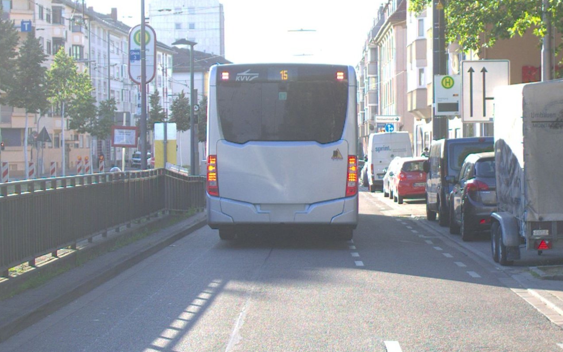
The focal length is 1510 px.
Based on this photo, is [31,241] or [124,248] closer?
[31,241]

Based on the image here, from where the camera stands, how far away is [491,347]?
12301 millimetres

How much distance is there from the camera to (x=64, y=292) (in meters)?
15.4

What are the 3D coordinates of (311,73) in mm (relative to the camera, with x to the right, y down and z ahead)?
(489, -1652, 24493)

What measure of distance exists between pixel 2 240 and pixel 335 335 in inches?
140

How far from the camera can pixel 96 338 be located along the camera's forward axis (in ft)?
41.5

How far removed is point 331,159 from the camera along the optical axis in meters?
24.6

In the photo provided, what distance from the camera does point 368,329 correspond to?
44.7 ft

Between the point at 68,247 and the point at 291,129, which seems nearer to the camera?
the point at 68,247

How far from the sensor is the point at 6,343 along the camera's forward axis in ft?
39.2

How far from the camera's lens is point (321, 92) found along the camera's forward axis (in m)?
24.5

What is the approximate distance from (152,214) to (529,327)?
44.5 ft

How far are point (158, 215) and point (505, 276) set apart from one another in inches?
374

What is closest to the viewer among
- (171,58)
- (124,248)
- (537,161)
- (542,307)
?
(542,307)

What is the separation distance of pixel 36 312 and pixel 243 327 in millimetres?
1851

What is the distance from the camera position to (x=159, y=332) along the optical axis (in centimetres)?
1309

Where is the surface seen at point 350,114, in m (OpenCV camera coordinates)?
(1.12, -0.99, 24.49)

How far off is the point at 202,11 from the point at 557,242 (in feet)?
86.2

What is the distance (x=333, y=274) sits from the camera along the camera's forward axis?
19.9 m

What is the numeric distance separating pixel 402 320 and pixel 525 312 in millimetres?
1570

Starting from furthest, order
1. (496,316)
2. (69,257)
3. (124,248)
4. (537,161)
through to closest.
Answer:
(124,248)
(537,161)
(69,257)
(496,316)

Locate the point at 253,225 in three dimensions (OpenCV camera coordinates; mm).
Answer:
(-454, 804, 24662)

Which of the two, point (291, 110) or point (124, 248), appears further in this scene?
point (291, 110)
